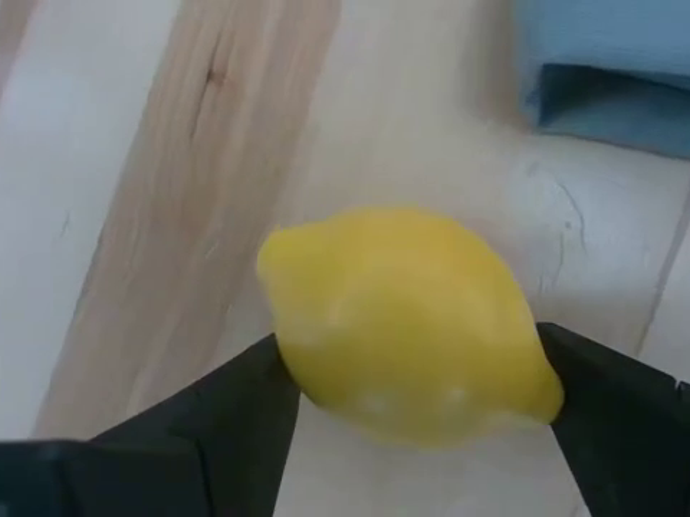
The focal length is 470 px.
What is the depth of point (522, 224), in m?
0.11
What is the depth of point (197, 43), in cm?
11.5
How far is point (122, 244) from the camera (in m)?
0.12
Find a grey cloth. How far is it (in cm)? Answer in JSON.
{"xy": [677, 72], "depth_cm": 8.0}
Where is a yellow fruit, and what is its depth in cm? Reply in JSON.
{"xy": [411, 351], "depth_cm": 7.9}
